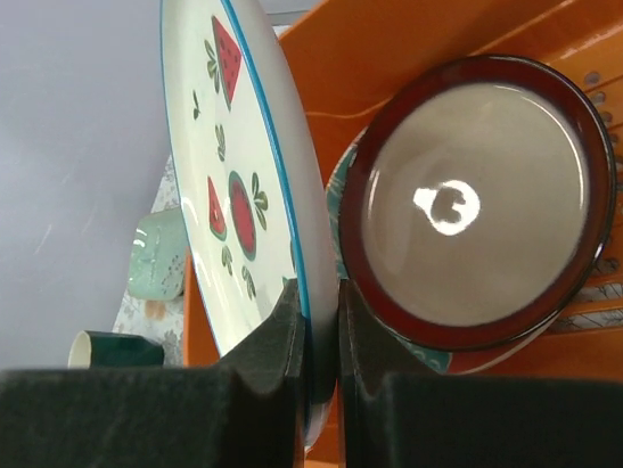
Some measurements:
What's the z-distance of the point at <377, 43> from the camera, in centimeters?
About 31.4 centimetres
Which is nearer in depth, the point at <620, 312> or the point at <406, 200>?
The point at <620, 312>
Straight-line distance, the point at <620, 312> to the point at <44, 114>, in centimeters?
About 80.3 centimetres
